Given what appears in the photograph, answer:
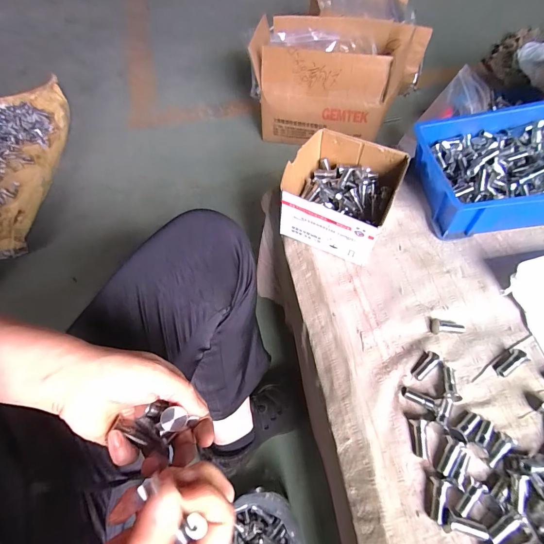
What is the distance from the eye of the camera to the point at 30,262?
852 mm

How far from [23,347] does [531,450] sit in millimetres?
474

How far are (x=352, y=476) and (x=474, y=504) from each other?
111 millimetres

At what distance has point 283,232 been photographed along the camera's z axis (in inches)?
18.91

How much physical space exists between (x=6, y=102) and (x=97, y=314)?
1.318 meters

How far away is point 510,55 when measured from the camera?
4.255ft

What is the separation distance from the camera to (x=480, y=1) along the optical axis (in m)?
1.468

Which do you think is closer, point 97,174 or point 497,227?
point 497,227

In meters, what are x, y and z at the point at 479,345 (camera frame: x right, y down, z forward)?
(0.247, 0.088, 0.400)

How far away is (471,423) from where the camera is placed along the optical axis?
0.344 m

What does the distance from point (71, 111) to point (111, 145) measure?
278 mm

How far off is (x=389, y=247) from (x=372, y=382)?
0.196 m

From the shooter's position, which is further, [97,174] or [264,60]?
[97,174]

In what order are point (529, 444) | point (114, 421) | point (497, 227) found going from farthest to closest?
point (497, 227) > point (529, 444) > point (114, 421)

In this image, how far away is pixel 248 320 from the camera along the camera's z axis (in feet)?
1.426

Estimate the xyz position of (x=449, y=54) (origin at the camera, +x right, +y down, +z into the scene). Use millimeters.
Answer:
(763, -936, 1441)

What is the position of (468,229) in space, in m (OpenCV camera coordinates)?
(0.270, -0.059, 0.460)

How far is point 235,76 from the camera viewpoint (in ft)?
4.155

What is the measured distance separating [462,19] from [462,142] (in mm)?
1373

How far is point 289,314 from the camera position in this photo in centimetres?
67.1

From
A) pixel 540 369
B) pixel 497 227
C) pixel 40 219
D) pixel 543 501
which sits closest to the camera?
pixel 543 501

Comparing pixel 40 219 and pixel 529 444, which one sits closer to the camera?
pixel 529 444

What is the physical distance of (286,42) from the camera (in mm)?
951
